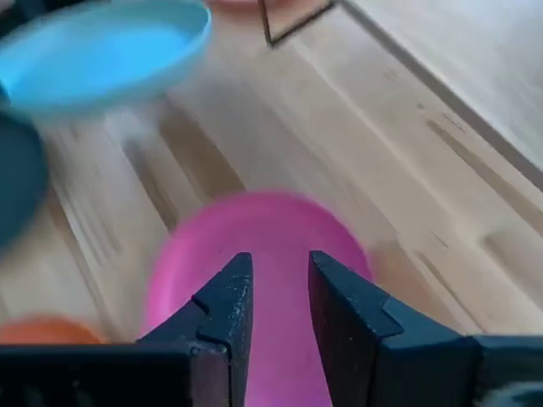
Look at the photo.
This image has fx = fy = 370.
> Taking 0.26m as the threshold, is the spot at [206, 215] beyond it from the camera? Yes or no?
yes
> Taking 0.9m as the threshold, is the spot at [240, 75] beyond it from the camera? Yes or no?
no
> Taking 0.75m as the threshold, is the spot at [395, 291] beyond it from the camera? Yes or no?
no
> Taking 0.2m as the threshold, is the spot at [536, 245] beyond it from the camera? Yes or no?
yes
> Taking 0.8m as the threshold, is the spot at [39, 166] beyond it from the camera? Yes or no?
no
> Taking 0.61m as the threshold, is the spot at [67, 205] beyond it from the camera? Yes or no?
no
> What is the Euclidean distance between the spot at [67, 205] and the spot at [17, 173]?
0.080m
> Could you tell me how far apart the spot at [206, 215] and the spot at [240, 75] really are?
0.175m
